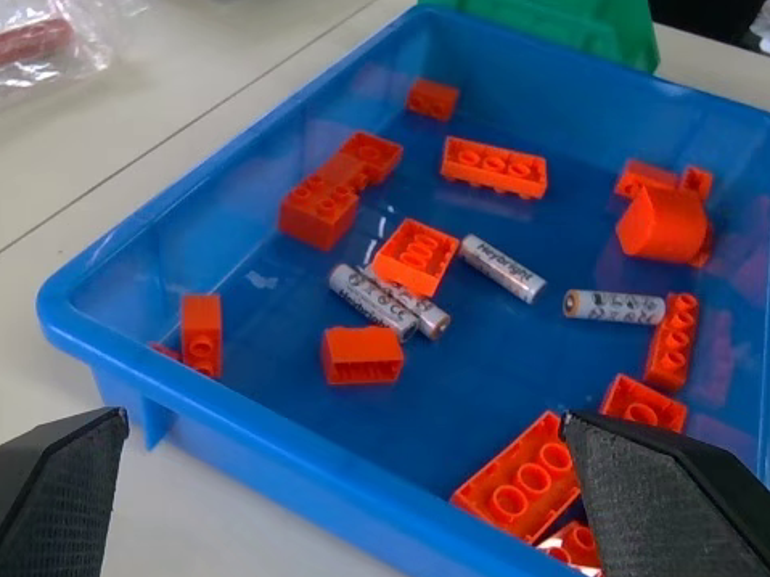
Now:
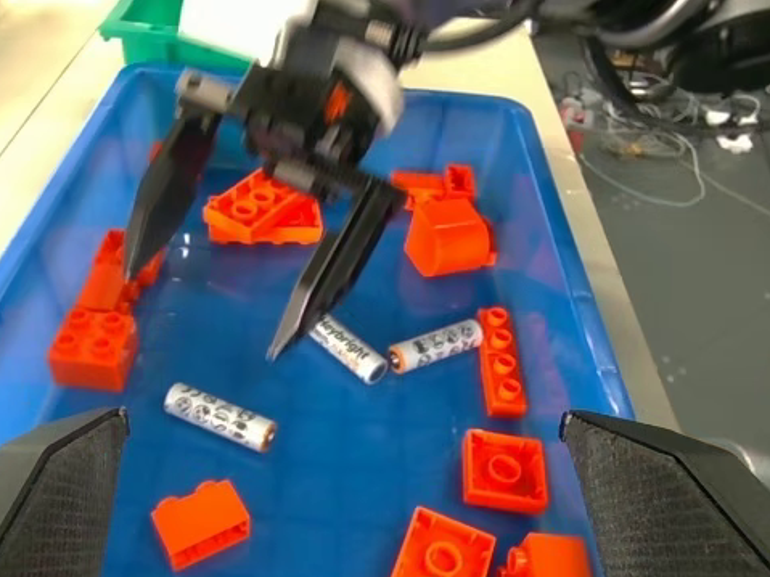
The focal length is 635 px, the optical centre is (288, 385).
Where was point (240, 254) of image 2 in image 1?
[461, 190]
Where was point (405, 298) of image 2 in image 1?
[601, 264]
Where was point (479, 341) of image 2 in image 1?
[659, 317]
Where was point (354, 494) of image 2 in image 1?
[494, 389]
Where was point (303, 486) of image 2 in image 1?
[452, 367]
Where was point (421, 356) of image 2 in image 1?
[596, 307]
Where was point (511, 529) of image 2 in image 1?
hidden
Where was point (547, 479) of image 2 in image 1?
hidden
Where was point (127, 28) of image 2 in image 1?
out of view
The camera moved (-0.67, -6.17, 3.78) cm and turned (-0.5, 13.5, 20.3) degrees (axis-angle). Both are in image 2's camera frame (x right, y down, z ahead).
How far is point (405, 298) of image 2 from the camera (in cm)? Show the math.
Match in image 1: (601, 264)
Lens distortion: small
Without the rotation = (601, 264) rotated by (0.5, -13.5, -20.3) degrees = (379, 198)
Parallax in y = 198 - 298 = -100 px
Pixels from centre = 198 - 385 = -187 px
Depth = (focal length * move down - pixels from centre * move ahead) / parallax = (635 * (-6.17) - (-187) * 3.78) / (-100) = (-3917.95 - (-706.86)) / (-100) = -3211.09 / (-100) = 32.1 cm
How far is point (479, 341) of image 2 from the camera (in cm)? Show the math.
Match in image 1: (659, 317)
Lens distortion: small
Without the rotation = (659, 317) rotated by (0.5, -13.5, -20.3) degrees = (441, 230)
Parallax in y = 230 - 341 = -111 px
Pixels from centre = 230 - 385 = -155 px
Depth = (focal length * move down - pixels from centre * move ahead) / parallax = (635 * (-6.17) - (-155) * 3.78) / (-111) = (-3917.95 - (-585.9)) / (-111) = -3332.05 / (-111) = 30.0 cm
